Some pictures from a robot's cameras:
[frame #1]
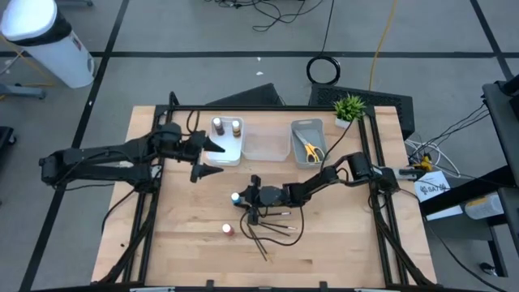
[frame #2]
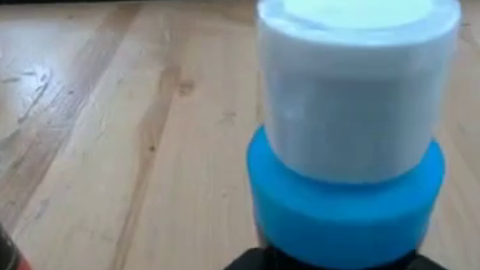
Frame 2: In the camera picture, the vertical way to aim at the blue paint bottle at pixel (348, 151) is up.
